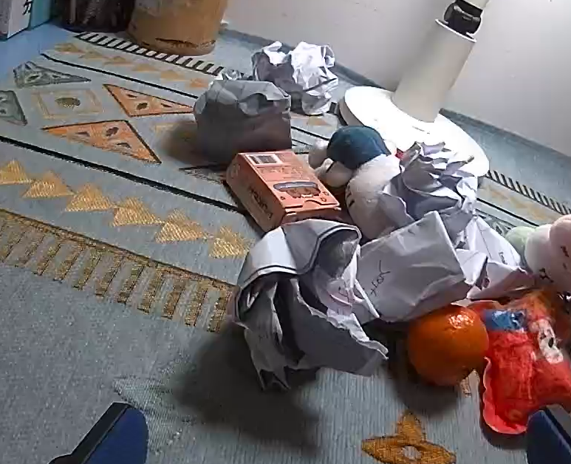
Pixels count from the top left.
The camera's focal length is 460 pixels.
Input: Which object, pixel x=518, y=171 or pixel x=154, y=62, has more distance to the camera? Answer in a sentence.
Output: That's pixel x=518, y=171.
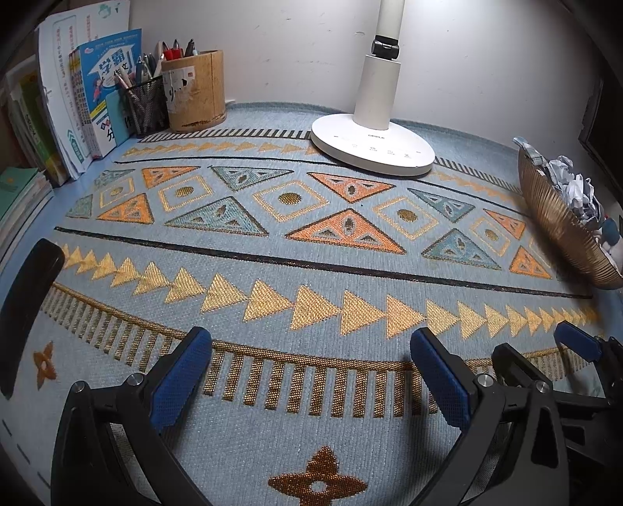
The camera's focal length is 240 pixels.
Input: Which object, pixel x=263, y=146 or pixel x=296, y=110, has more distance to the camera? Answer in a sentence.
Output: That's pixel x=296, y=110.
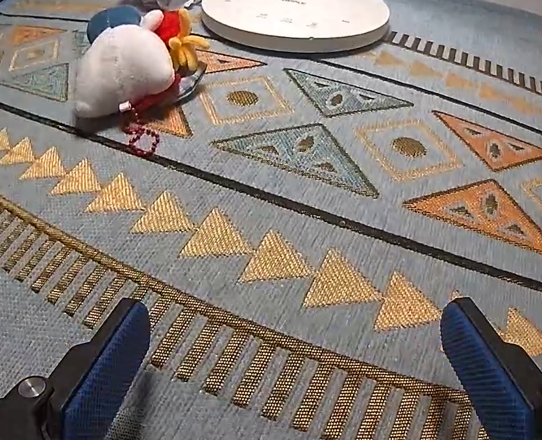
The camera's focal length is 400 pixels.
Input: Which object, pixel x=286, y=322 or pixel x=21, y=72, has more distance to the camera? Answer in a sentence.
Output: That's pixel x=21, y=72.
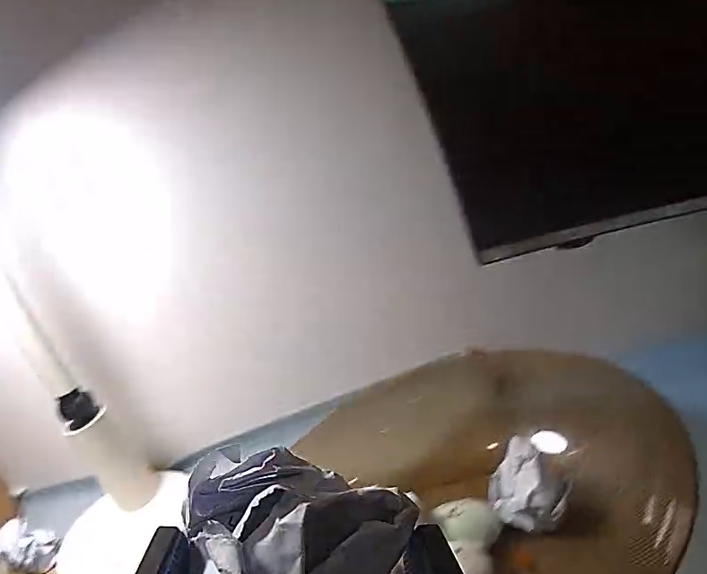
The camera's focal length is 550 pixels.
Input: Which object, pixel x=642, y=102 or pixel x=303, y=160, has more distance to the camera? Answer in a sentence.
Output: That's pixel x=303, y=160.
